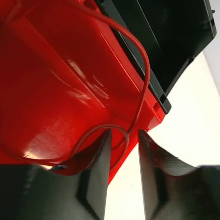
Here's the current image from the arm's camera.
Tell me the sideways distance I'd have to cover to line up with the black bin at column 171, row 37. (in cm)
6.4 centimeters right or so.
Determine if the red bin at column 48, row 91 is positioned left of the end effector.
yes
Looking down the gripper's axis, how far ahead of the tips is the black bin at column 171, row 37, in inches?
About 6.2 inches along the axis.
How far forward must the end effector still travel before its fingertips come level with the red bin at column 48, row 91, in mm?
Still 40 millimeters.
